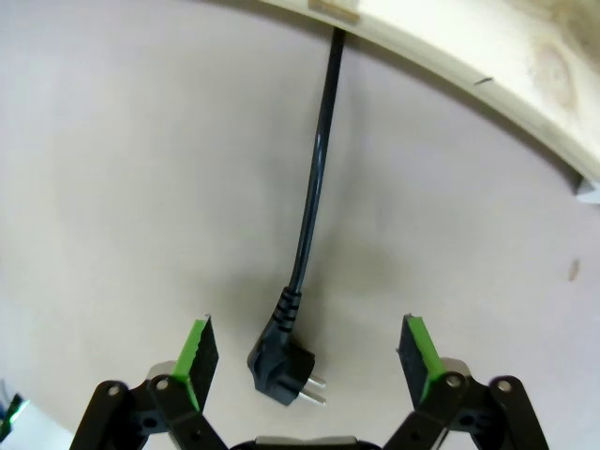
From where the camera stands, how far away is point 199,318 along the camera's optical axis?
20.6cm

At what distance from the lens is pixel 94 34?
6.64 inches

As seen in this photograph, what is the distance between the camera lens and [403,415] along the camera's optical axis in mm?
215

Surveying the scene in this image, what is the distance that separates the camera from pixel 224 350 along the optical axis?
0.21 m

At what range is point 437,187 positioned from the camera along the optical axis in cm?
17.7

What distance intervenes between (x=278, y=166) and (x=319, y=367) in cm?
12.8

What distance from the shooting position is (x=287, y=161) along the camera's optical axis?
181 millimetres

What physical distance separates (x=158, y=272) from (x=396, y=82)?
180 millimetres

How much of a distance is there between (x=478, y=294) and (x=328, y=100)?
0.480ft

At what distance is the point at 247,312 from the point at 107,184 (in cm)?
12.2

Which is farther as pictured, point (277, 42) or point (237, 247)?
point (237, 247)

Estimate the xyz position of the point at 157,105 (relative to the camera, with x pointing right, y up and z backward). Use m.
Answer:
(-0.084, 0.074, -0.178)

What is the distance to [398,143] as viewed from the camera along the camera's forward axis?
174 millimetres

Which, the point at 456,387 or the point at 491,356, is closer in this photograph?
the point at 456,387

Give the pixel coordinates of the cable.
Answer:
(315, 197)

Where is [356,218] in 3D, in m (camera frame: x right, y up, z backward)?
(0.031, 0.007, -0.185)

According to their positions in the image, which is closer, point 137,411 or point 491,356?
point 137,411

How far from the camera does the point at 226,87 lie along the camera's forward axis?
0.569 ft
